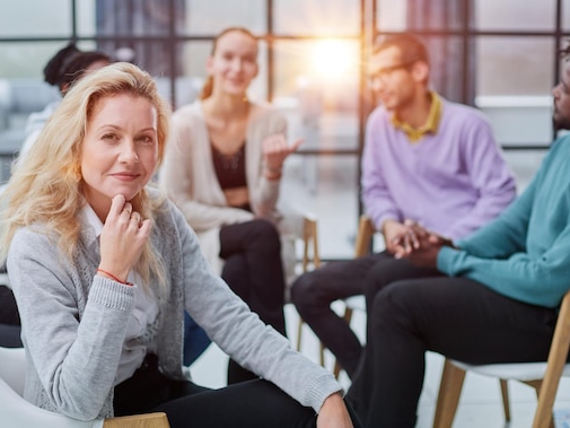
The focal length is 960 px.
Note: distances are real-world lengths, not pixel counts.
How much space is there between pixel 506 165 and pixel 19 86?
2.45 m

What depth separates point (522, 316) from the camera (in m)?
2.38

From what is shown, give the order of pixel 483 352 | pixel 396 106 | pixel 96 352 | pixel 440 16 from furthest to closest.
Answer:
pixel 440 16 > pixel 396 106 > pixel 483 352 > pixel 96 352

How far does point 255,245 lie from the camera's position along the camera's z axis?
118 inches

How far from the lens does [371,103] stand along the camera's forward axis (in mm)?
4496

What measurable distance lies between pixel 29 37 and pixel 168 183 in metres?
1.60

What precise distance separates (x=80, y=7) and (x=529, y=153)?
7.52 feet

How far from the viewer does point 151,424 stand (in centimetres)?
150

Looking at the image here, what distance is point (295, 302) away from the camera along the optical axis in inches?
122

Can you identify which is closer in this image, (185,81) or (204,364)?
(204,364)

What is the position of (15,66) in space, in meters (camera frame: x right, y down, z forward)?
(-1.27, -0.70, 4.51)

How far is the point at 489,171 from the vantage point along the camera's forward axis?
3.21 metres

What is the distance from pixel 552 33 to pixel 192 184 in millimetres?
2155

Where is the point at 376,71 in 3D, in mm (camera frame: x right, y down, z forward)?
(320, -499, 3362)

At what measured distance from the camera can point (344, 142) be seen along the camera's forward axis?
4.68m

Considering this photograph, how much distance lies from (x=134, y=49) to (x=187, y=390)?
2975 millimetres

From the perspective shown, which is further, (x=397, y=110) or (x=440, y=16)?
(x=440, y=16)

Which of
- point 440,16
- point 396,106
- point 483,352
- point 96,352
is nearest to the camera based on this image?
point 96,352

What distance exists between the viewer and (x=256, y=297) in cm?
291

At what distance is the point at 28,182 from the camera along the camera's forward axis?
171 centimetres

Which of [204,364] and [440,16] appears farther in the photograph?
[440,16]

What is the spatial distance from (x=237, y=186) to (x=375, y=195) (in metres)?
0.49

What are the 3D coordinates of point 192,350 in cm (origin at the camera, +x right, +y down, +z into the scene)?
(-25, 37, 258)
